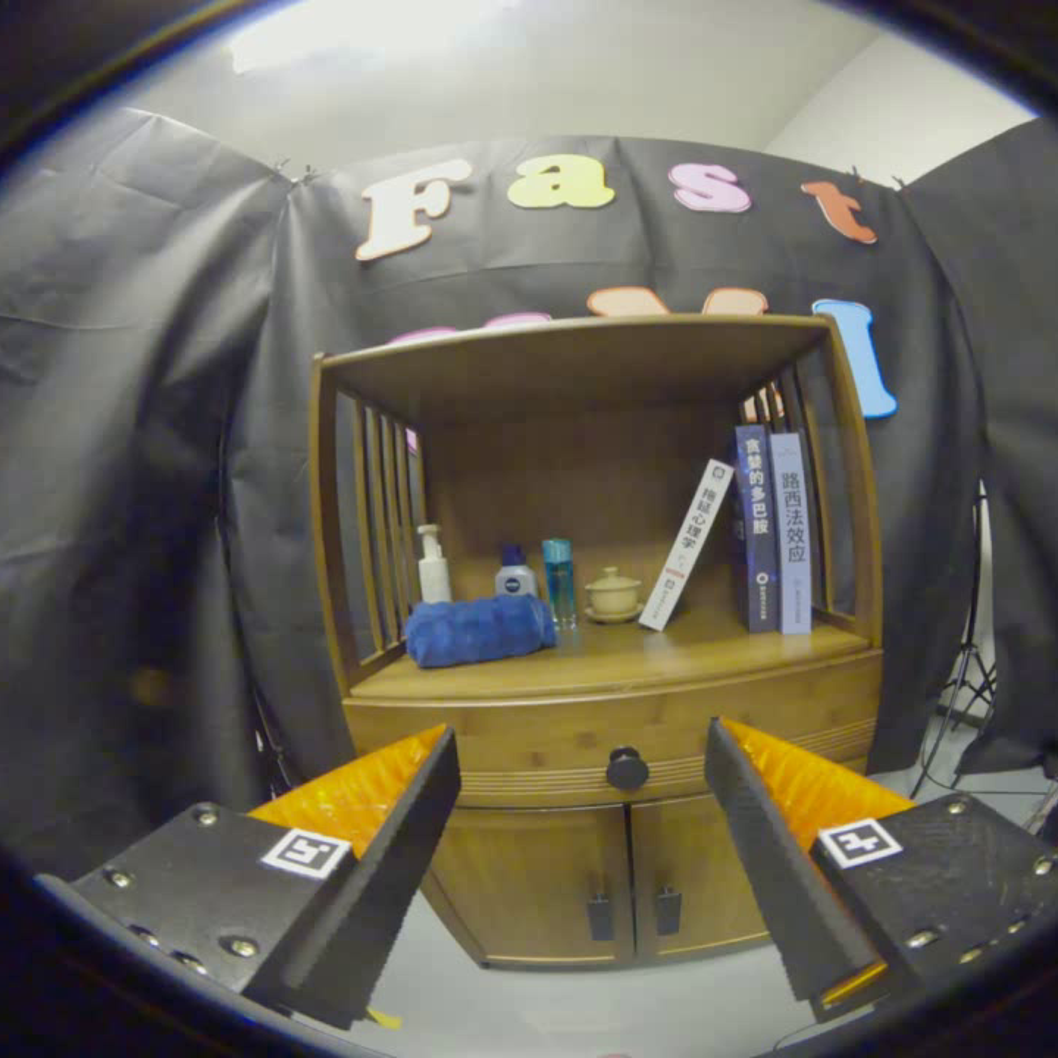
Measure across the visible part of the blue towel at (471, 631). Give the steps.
Physical size ~ 16.9 cm
Edges: (404, 637), (551, 624)
Apparent size = sqrt((551 - 404)**2 + (637 - 624)**2) = 148 px
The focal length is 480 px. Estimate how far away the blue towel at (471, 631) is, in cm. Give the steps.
Distance = focal length * physical size / apparent size = 480 * 16.9 / 148 = 54.8 cm
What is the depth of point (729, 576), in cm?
75.8
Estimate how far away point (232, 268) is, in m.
0.619
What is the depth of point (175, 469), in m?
0.572
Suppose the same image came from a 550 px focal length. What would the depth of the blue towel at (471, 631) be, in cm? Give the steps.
Distance = focal length * physical size / apparent size = 550 * 16.9 / 148 = 62.8 cm
